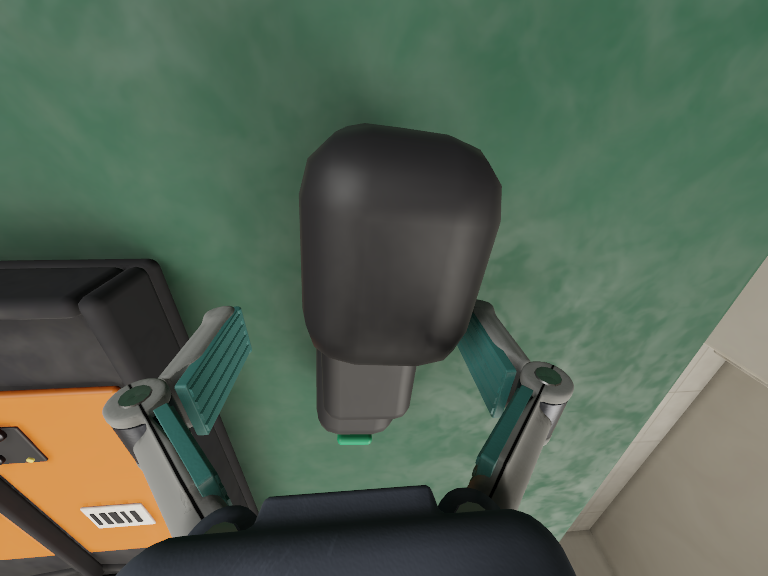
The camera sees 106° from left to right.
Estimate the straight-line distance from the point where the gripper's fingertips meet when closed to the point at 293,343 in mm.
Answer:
154

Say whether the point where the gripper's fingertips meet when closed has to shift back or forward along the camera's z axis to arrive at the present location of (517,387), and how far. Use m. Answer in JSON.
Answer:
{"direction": "back", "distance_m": 0.038}

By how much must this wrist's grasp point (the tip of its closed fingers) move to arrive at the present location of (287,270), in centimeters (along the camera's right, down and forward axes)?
(-6.3, -3.1, 9.6)

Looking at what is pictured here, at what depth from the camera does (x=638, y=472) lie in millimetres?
1950

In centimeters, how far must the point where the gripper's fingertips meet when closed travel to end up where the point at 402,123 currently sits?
13.5

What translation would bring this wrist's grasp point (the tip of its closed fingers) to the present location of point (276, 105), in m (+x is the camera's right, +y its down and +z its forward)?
(-0.052, -0.127, 0.042)

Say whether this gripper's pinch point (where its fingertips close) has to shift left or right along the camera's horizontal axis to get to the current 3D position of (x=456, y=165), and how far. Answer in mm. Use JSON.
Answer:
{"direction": "right", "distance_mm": 29}

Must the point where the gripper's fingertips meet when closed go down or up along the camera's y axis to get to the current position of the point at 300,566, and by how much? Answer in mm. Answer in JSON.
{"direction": "down", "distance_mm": 23}

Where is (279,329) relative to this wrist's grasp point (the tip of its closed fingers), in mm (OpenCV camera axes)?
(-80, 20, 124)

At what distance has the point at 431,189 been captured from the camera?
0.207 ft

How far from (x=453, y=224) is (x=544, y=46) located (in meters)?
0.185

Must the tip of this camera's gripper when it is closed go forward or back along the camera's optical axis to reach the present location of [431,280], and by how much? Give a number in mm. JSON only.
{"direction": "back", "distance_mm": 62}

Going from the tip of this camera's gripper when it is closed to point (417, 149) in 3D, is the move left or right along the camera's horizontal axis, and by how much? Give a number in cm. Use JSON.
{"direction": "right", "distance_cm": 2.1}

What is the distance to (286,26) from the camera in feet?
0.522

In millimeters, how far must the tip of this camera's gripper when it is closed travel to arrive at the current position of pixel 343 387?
60

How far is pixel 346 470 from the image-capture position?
377mm

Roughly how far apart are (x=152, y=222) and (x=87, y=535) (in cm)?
43.9

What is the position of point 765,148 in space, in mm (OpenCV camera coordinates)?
(279, -102, 213)

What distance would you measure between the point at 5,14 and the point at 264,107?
127 millimetres

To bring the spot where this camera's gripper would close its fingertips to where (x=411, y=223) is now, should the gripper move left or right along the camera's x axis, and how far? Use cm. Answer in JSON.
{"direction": "right", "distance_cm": 1.9}
